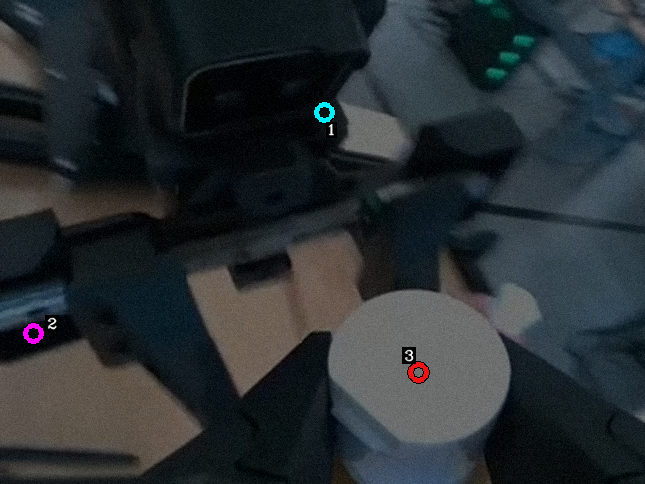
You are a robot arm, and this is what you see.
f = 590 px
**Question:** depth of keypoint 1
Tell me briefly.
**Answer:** Keypoint 1 is at a depth of 17.7 centimetres.

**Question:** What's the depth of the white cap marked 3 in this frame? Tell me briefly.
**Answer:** Relative to the camera, the white cap marked 3 sits at a depth of 8.6 centimetres.

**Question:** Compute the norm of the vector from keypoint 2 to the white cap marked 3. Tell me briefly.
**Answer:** A string stretched from keypoint 2 to the white cap marked 3 would measure 13.7 centimetres.

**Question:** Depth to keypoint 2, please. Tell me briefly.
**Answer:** The depth of keypoint 2 is 17.9 centimetres.

